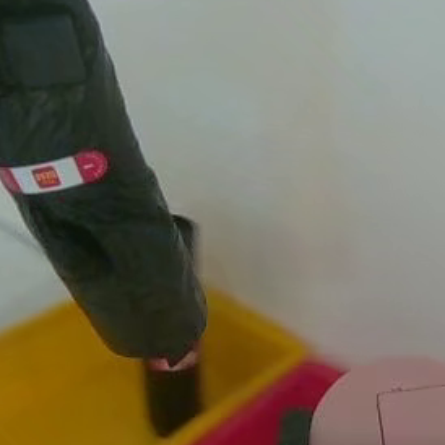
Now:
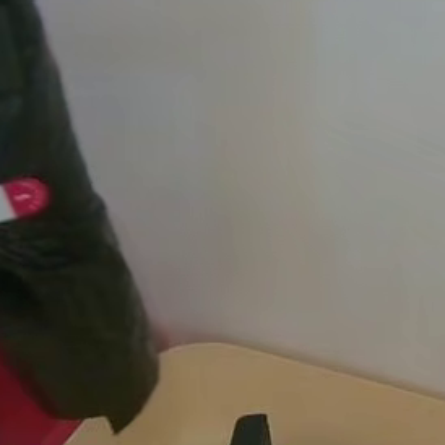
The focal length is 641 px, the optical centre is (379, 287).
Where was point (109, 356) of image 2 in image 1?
moved
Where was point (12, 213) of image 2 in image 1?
moved
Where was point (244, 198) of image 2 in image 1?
out of view
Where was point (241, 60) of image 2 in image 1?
out of view
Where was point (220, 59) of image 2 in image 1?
out of view
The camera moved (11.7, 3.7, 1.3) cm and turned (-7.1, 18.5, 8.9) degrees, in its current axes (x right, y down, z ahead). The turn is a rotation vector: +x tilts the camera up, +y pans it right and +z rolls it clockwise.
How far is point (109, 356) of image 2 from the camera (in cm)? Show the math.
Match in image 1: it moved, so can't triangulate
Depth: about 19.9 cm
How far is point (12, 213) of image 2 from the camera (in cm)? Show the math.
Match in image 1: it moved, so can't triangulate
Depth: about 16.1 cm
